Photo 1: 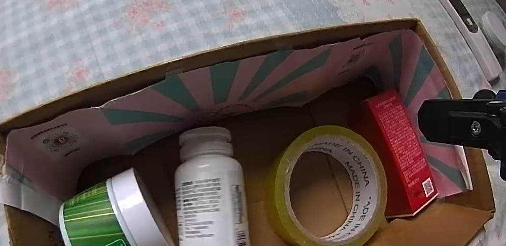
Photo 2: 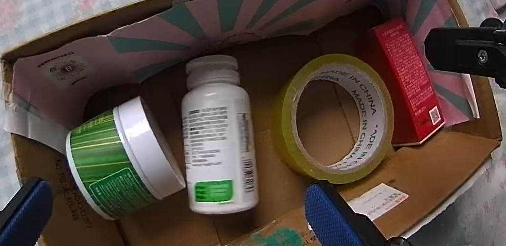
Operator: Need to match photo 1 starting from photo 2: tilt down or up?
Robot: up
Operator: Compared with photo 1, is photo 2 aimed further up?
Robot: no
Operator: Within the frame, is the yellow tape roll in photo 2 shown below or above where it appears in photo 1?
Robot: above
